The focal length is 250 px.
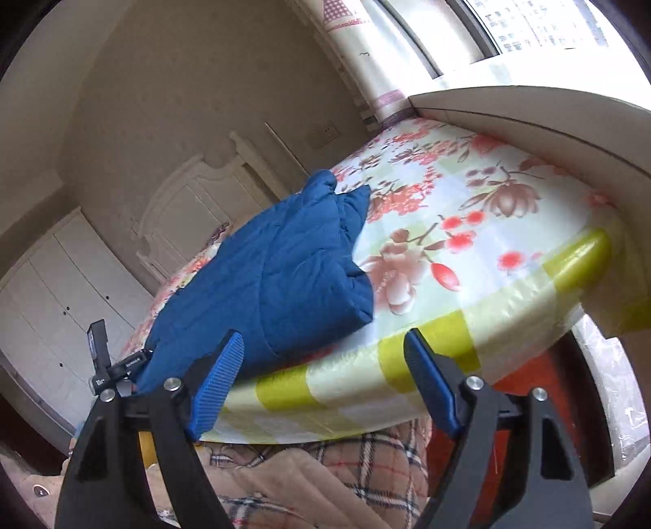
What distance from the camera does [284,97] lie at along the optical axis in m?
1.14

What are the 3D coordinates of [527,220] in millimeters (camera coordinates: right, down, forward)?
(148, -36, 139)

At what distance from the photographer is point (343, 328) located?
165 millimetres

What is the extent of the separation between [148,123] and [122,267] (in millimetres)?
1618

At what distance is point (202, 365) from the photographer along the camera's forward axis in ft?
0.26

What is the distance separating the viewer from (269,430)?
0.23 m

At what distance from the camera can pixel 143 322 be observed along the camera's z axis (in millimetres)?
686

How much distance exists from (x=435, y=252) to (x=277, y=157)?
1388mm

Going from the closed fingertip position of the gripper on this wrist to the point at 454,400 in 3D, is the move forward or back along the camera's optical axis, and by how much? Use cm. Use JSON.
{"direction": "back", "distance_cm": 6.5}

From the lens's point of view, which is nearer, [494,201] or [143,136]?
[494,201]

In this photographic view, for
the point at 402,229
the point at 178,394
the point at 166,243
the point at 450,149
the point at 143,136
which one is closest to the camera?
the point at 178,394

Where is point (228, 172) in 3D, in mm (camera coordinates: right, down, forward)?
(-597, -596, 1400)

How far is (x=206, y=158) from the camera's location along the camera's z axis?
1393 mm

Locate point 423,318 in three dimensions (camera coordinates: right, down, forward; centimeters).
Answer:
(6.3, 3.2, 15.1)

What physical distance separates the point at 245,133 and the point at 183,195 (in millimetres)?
646

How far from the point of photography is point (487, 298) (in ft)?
0.42

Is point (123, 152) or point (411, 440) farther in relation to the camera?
point (123, 152)

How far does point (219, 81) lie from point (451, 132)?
1.43 metres

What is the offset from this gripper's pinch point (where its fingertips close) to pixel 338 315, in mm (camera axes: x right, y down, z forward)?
(8, -7, 32)

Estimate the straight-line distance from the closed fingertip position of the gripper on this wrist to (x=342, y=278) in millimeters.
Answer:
49

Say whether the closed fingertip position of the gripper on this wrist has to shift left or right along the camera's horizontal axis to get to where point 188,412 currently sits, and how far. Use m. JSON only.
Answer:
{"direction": "left", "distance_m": 0.043}

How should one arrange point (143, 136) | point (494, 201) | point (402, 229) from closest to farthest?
1. point (494, 201)
2. point (402, 229)
3. point (143, 136)

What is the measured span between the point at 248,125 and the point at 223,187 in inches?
16.83

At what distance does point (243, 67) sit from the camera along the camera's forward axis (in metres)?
1.04

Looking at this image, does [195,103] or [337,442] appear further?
[195,103]

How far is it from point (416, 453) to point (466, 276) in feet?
0.82

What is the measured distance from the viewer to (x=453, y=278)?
0.513ft
